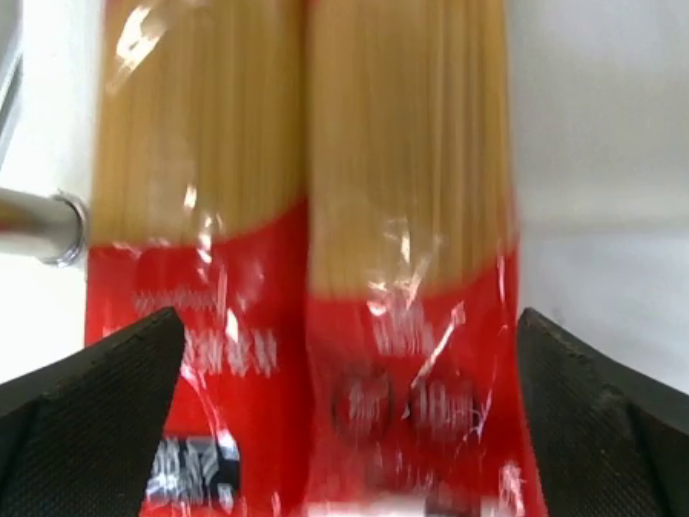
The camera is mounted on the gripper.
### Depth reading at pixel (253, 312)? (Unit: centimetres) Number only.
19.9

### Camera distance of pixel (542, 246)? (Unit: centimetres) Number only.
20.3

### Estimate how far from the lens pixel (214, 464) is. (Unit: centimetres) Number only.
19.7

### please estimate depth for pixel (537, 39)
(Unit: centimetres) Number only.
20.8

### Estimate the camera's range to pixel (183, 497). (Unit: centimetres) Number only.
19.9

### Distance of pixel (168, 473) from the lens? (Unit: centimetres) Number only.
20.0

### How much distance separates the camera from pixel (373, 16)? (Unit: centimetres) Number only.
19.6

